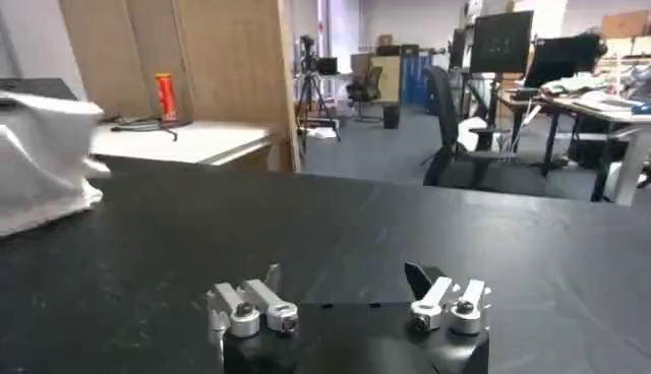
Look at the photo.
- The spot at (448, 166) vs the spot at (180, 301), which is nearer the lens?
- the spot at (180, 301)
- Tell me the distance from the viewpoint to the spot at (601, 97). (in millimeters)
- 1580 millimeters
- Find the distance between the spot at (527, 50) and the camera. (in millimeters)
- 1996 millimeters
